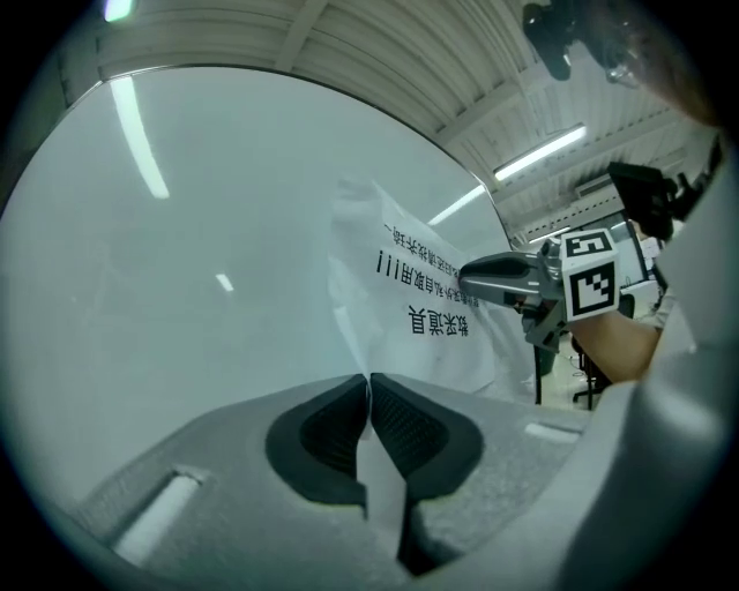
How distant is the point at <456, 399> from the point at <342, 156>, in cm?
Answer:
Roughly 32.4 cm.
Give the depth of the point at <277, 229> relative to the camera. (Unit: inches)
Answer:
Roughly 6.1 in.
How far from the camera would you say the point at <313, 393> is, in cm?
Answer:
Roughly 8.0 cm.
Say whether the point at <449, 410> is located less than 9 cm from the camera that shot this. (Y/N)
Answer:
Y.
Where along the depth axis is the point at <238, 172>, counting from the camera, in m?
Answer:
Roughly 0.143 m.
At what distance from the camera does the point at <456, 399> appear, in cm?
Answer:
Roughly 7.0 cm.
